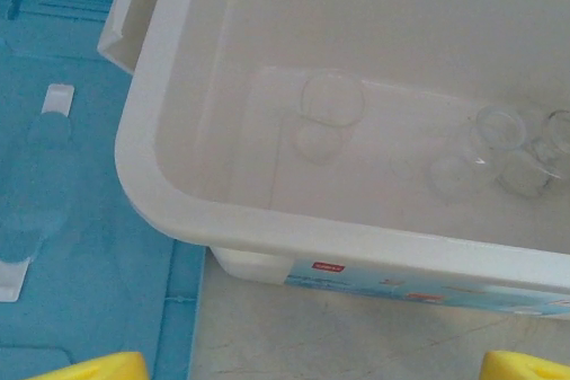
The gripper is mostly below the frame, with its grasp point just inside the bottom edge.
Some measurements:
(1) How far should I advance the hand so its fingertips are level with the white bin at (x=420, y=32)?
Options: 164 mm | 287 mm
Solution: 287 mm
(2) Please state the horizontal and vertical adjustment that aligns the gripper's axis with the white bin.
Options: right by 83 mm, then down by 47 mm | left by 83 mm, then up by 47 mm | left by 83 mm, then down by 47 mm | right by 83 mm, then up by 47 mm
Solution: right by 83 mm, then up by 47 mm
